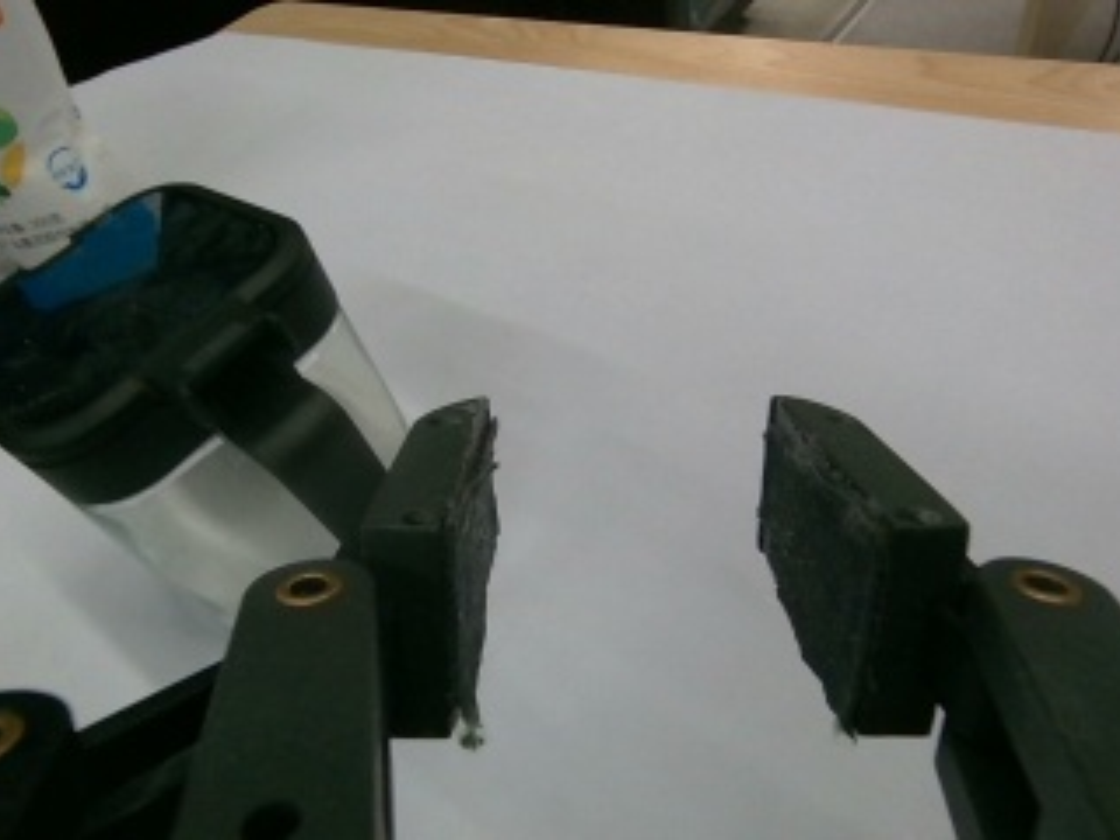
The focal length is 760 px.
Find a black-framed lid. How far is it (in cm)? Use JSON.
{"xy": [71, 358], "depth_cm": 15.3}
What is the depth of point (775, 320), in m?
0.241
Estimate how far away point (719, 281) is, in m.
0.258
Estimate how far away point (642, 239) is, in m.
0.282
